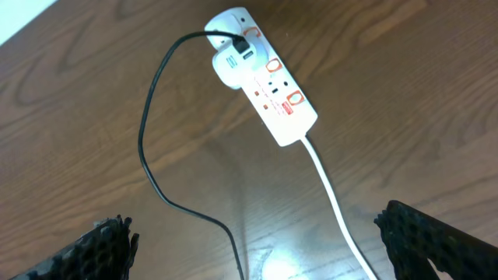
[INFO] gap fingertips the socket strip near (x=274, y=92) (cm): 26
